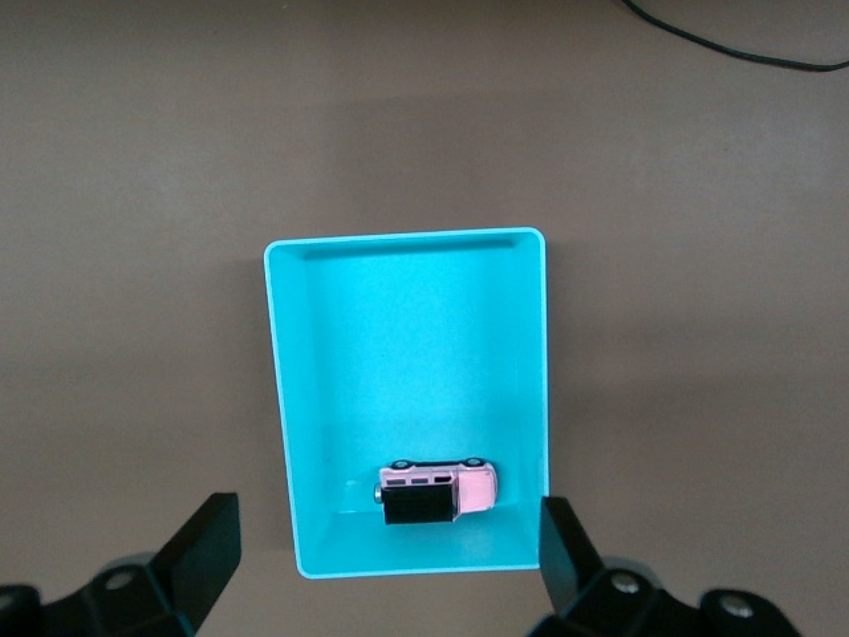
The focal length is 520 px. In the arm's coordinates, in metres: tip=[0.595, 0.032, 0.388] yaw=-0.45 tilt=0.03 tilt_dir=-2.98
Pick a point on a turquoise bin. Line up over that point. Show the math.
Turquoise bin: pixel (407, 337)
Going straight down, the gripper lands at: (422, 329)
Gap right in the picture: about -0.015 m
Gap up in the picture: about -0.008 m
Picture right, in the arm's axes = (cos(yaw), sin(yaw)) = (cos(-0.45), sin(-0.45)) = (0.900, -0.435)
Picture up, in the arm's axes = (-sin(yaw), cos(yaw)) = (0.435, 0.900)
Move = gap right * picture right + gap up * picture up = -0.015 * (0.900, -0.435) + (-0.008) * (0.435, 0.900) = (-0.017, -0.001) m
Goal = tip + move = (0.595, 0.032) + (-0.017, -0.001) = (0.578, 0.031) m
Distance to move = sqrt((-0.017)^2 + (-0.001)^2) = 0.017 m
Lined up already (within 0.02 m)? 0.017 < 0.02, so yes
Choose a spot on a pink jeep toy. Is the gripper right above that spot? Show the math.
Pink jeep toy: pixel (417, 491)
Going straight down, the gripper lands at: (422, 329)
Gap right in the picture: about -0.007 m
Gap up in the picture: about -0.160 m
Picture right, in the arm's axes = (cos(yaw), sin(yaw)) = (cos(-0.45), sin(-0.45)) = (0.900, -0.435)
Picture up, in the arm's axes = (-sin(yaw), cos(yaw)) = (0.435, 0.900)
Move = gap right * picture right + gap up * picture up = -0.007 * (0.900, -0.435) + (-0.160) * (0.435, 0.900) = (-0.076, -0.141) m
Goal = tip + move = (0.595, 0.032) + (-0.076, -0.141) = (0.519, -0.109) m
Distance to move = sqrt((-0.076)^2 + (-0.141)^2) = 0.160 m
Lined up (within 0.02 m)? 0.160 >= 0.02, so no
